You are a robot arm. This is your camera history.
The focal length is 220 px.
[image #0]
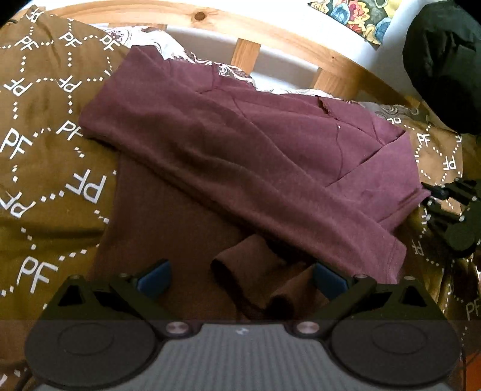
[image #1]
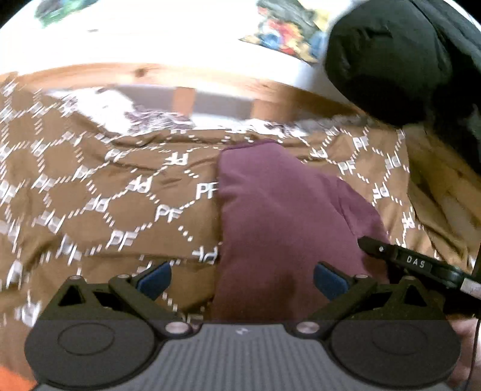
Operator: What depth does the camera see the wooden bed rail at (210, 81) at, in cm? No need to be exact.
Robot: 43
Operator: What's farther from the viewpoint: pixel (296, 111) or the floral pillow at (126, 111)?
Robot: pixel (296, 111)
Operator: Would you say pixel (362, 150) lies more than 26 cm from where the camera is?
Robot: Yes.
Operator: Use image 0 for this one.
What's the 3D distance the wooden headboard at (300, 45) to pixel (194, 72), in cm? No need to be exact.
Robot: 23
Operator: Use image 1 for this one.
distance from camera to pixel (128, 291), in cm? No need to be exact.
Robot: 8
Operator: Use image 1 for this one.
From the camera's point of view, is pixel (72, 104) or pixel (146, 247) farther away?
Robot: pixel (72, 104)
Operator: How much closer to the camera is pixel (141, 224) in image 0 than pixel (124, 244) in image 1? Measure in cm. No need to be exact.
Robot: 6
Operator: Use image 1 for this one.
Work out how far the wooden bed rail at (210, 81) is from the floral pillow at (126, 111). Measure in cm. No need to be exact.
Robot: 19
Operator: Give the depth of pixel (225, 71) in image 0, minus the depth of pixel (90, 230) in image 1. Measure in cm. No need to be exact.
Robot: 14
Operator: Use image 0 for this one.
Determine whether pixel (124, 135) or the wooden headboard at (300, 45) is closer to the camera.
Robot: pixel (124, 135)
